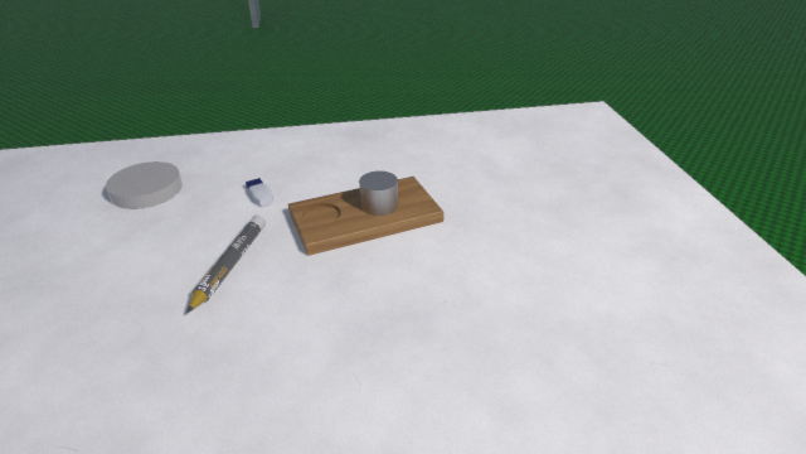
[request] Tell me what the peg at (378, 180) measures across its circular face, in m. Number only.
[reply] 0.03
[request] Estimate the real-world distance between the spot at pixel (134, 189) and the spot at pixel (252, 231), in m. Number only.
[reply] 0.11
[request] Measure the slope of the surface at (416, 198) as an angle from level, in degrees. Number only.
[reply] 0
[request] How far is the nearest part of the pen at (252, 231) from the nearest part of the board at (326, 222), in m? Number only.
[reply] 0.02
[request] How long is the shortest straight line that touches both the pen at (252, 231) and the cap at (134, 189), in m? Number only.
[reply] 0.08
